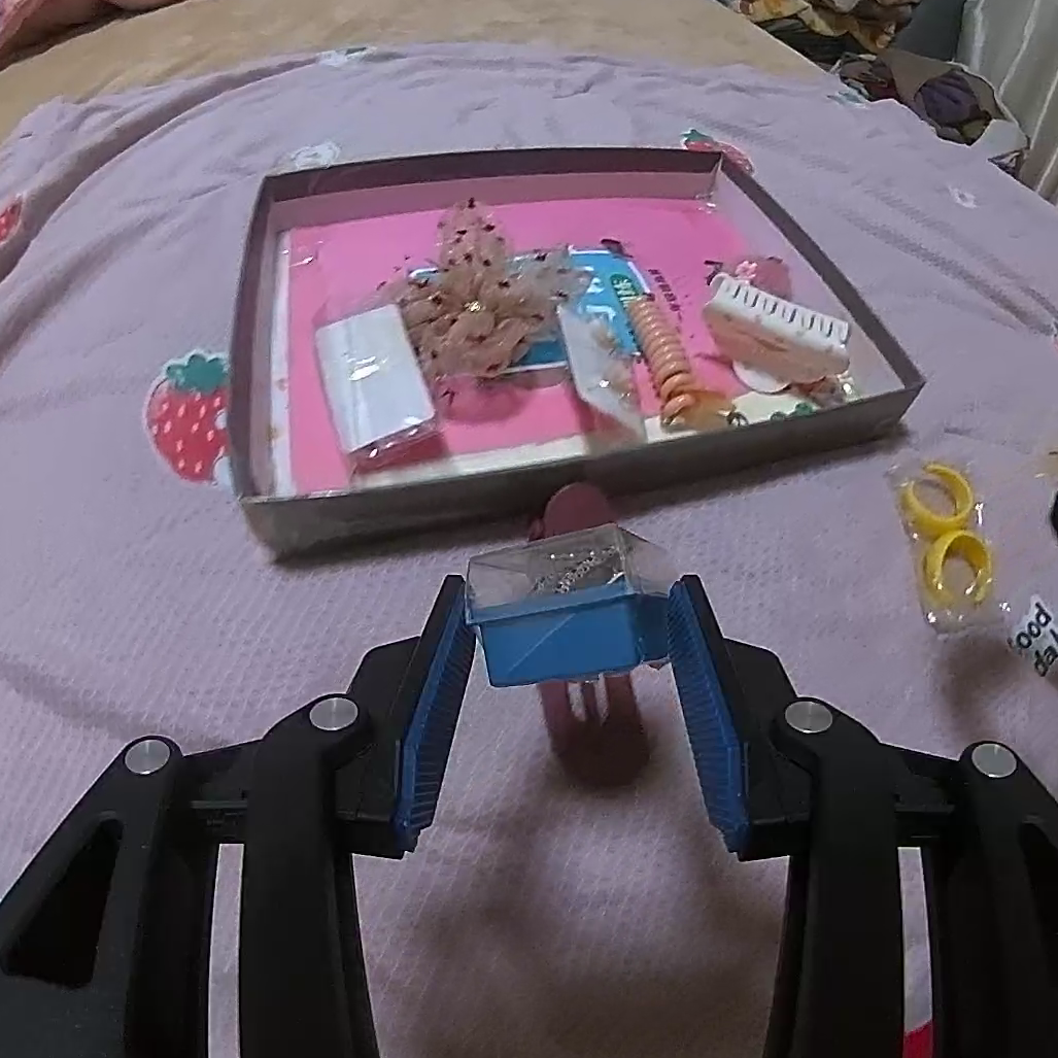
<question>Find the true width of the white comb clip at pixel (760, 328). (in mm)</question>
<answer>roughly 37 mm</answer>
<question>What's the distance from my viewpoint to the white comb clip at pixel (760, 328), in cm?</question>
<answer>roughly 28.7 cm</answer>
